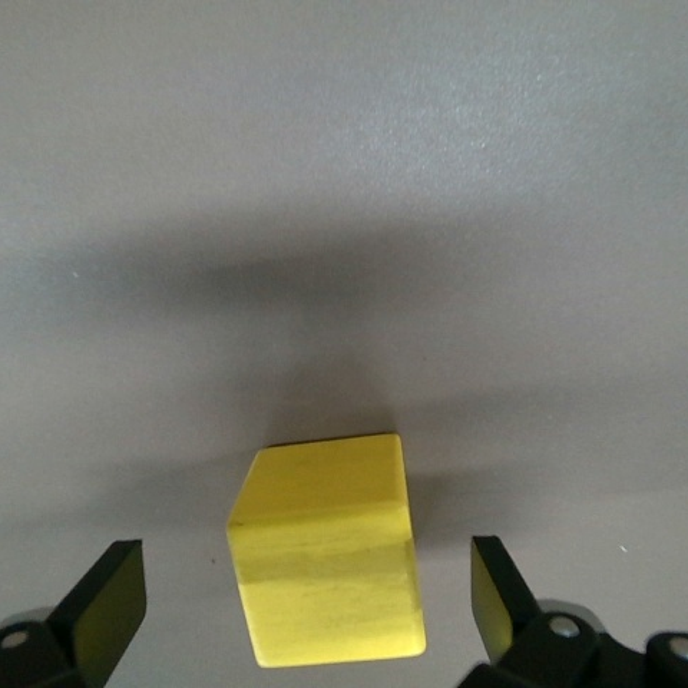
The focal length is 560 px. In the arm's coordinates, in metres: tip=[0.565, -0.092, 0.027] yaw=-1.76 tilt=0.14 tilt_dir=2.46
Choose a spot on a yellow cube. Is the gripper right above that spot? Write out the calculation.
Yellow cube: pixel (320, 522)
Going straight down, the gripper lands at: (308, 548)
Gap right in the image: about 0.005 m
Gap up in the image: about 0.014 m
Image right, in the arm's axes = (cos(yaw), sin(yaw)) = (cos(-1.76), sin(-1.76)) = (-0.188, -0.982)
Image up, in the arm's axes = (-sin(yaw), cos(yaw)) = (0.982, -0.188)
Move = gap right * image right + gap up * image up = 0.005 * (-0.188, -0.982) + 0.014 * (0.982, -0.188) = (0.013, -0.008) m
Target = tip + move = (0.565, -0.092) + (0.013, -0.008) = (0.578, -0.100) m
Length of the move = sqrt(0.013^2 + (-0.008)^2) = 0.015 m
Lined up (within 0.02 m)? 0.015 < 0.02, so yes
